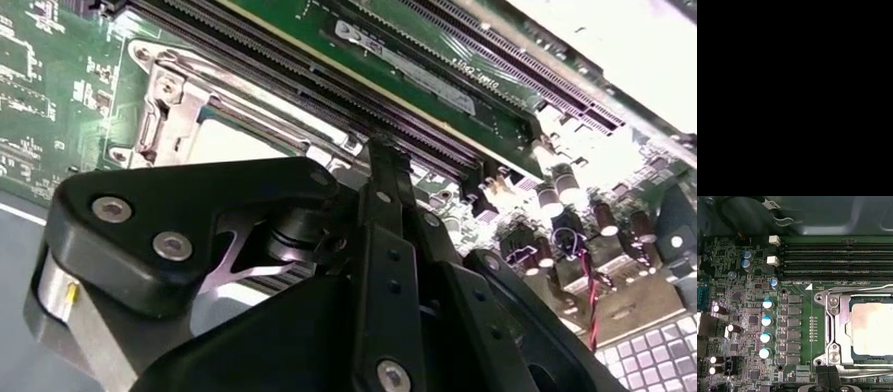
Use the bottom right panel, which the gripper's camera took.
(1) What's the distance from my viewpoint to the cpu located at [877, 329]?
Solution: 16.8 centimetres
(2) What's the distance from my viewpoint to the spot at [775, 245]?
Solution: 19.0 centimetres
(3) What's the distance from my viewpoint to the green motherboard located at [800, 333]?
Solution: 18.1 centimetres
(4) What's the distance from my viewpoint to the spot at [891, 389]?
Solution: 16.0 centimetres
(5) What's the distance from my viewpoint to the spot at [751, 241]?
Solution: 21.1 centimetres
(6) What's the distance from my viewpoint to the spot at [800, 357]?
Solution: 17.7 centimetres
